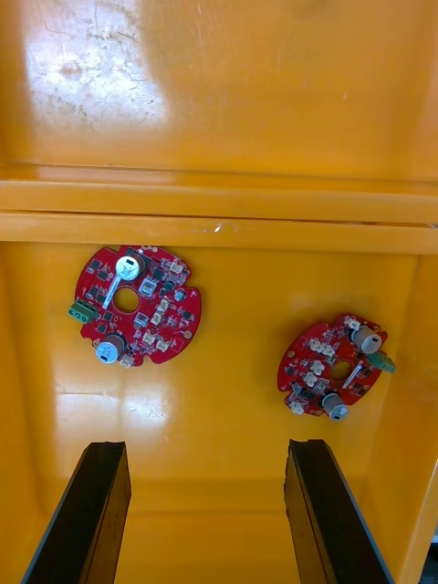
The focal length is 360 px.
Who's farther from the camera here, point (241, 478) or point (120, 213)? Tell me briefly.
Point (241, 478).

Depth reading at point (282, 275)? Roughly is fine. Tell me briefly.
Maybe 26 cm.

Under 20 cm from the camera, point (389, 534)?
No

is point (304, 73) closer than 10 cm to the camera
No

the depth at point (235, 468)? Roughly is fine. Tell me briefly.
Its depth is about 32 cm.

How far back from the lens is point (316, 159)? Roughly is fine. Tell me briefly.
Approximately 24 cm.

how far apart point (241, 478) and point (120, 213)
Roughly is fine. Tell me briefly.
27 cm or so.

